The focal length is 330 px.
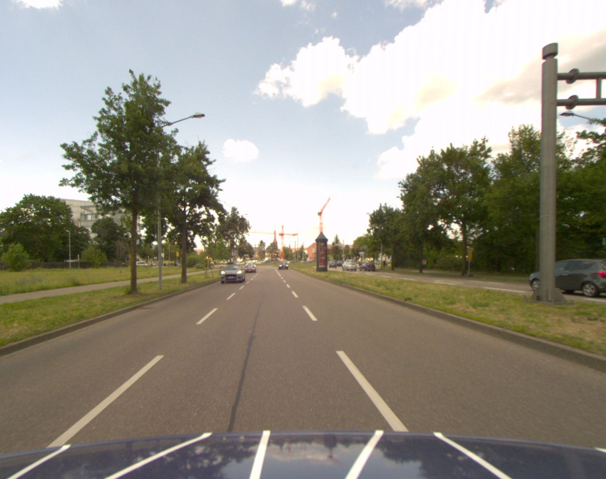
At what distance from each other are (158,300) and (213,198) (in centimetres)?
1155

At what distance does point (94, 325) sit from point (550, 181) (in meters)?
13.0

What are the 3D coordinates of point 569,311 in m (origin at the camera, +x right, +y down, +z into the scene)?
(6.75, 1.89, 9.28)

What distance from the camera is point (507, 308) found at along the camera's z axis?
32.6 ft

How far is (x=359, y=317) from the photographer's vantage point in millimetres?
9731

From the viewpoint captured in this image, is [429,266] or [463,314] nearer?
[463,314]

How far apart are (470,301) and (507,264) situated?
31.8 meters

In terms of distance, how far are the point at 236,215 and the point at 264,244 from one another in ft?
86.4

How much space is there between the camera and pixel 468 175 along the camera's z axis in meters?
37.6

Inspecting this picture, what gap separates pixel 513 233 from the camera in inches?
1262

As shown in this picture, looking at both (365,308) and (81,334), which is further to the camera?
(365,308)

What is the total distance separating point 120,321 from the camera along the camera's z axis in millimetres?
9407

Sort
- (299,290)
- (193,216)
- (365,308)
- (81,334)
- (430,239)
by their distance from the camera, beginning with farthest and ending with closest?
(430,239) → (193,216) → (299,290) → (365,308) → (81,334)

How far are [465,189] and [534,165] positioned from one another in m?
8.58

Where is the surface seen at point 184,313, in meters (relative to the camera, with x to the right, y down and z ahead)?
(-4.16, 2.55, 11.00)

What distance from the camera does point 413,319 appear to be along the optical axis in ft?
30.5

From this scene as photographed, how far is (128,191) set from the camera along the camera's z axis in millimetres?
12604

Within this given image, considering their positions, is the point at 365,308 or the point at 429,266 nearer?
the point at 365,308

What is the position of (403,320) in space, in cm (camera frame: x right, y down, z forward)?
(260, 219, 910)

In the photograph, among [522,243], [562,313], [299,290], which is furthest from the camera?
[522,243]

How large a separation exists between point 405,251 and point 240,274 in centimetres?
3590

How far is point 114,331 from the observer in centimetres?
810

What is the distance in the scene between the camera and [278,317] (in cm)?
966
